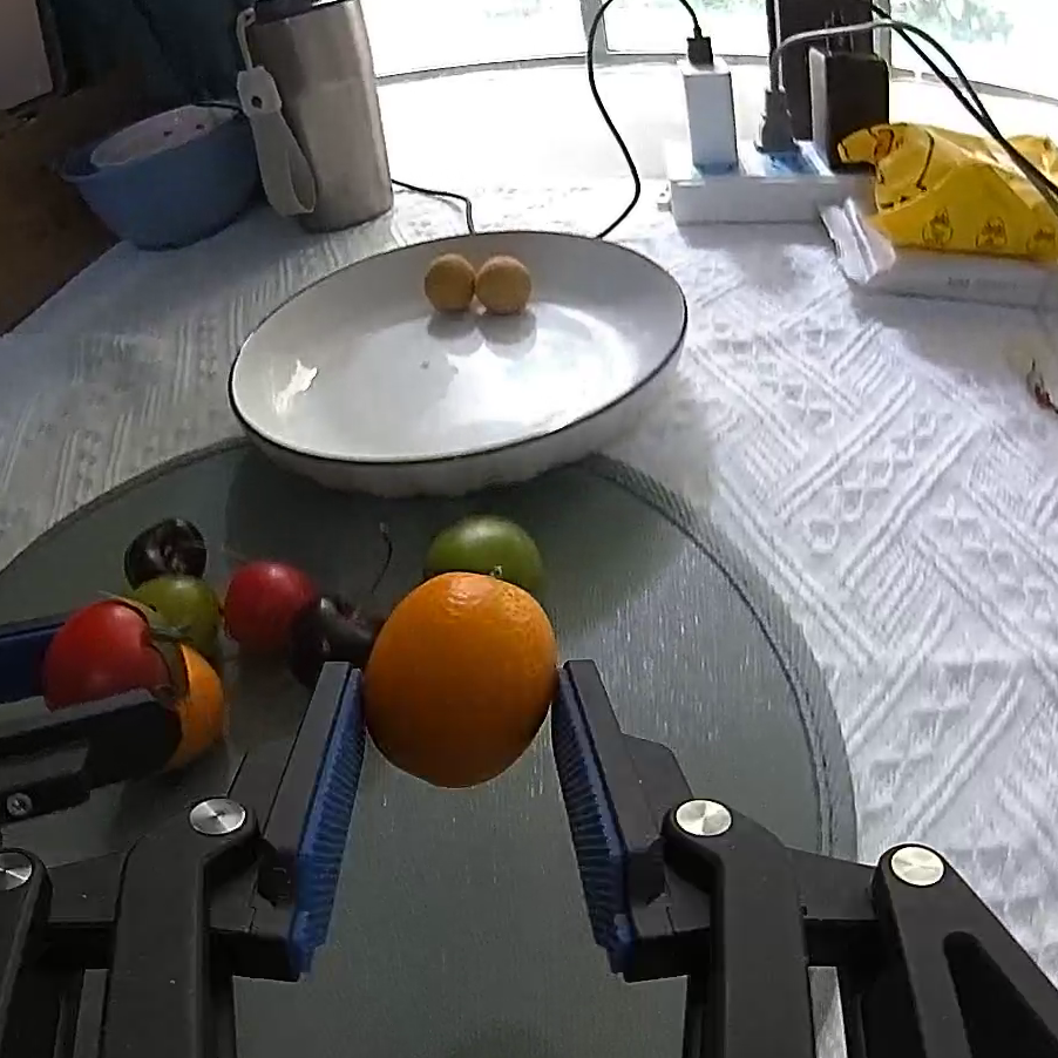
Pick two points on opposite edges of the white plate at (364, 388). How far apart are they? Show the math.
True span ≈ 16.8 cm
Edge pixels: (233, 405), (685, 325)
Span in pixels = √((685 - 233)² + (405 - 325)²) = 459 px
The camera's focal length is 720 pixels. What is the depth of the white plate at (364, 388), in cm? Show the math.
Depth = focal length × true span / span in pixels = 720 × 16.8 / 459 = 26.4 cm
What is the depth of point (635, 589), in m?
0.201
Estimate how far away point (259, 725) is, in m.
0.191
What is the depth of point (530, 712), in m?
0.112
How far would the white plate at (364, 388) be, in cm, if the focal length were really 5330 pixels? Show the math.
Depth = focal length × true span / span in pixels = 5330 × 16.8 / 459 = 195.1 cm
